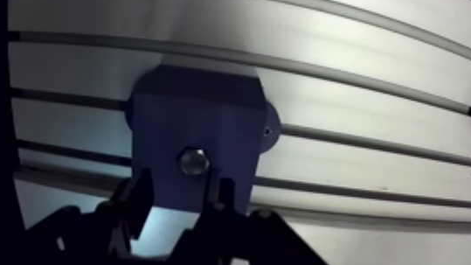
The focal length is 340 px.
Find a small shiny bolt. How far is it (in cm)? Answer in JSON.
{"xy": [192, 161], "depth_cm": 19.0}
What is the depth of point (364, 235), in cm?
29.8
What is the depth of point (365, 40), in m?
0.229
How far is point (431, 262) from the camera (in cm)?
32.4
